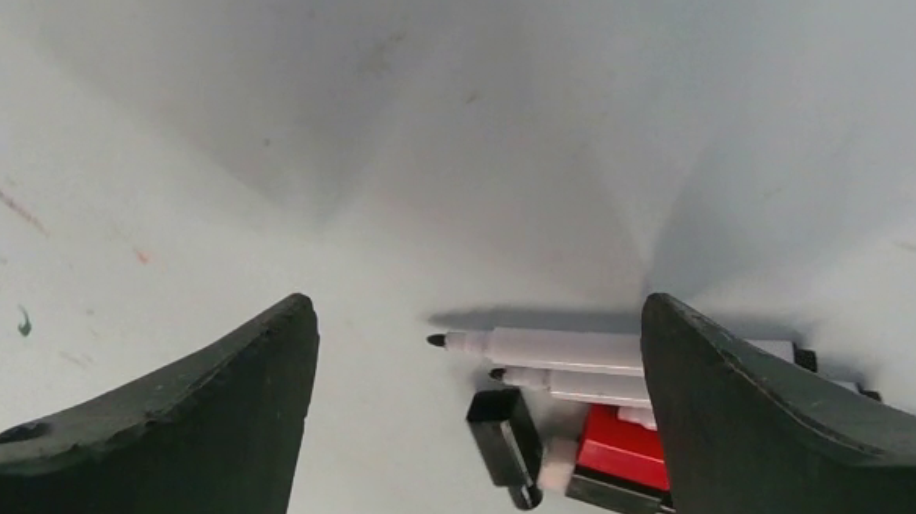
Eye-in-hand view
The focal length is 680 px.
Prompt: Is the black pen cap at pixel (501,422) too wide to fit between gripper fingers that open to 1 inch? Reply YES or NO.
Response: NO

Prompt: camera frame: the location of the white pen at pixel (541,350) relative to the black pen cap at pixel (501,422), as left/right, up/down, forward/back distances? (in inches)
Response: 0.4 inches right, 0.7 inches up and 0.1 inches back

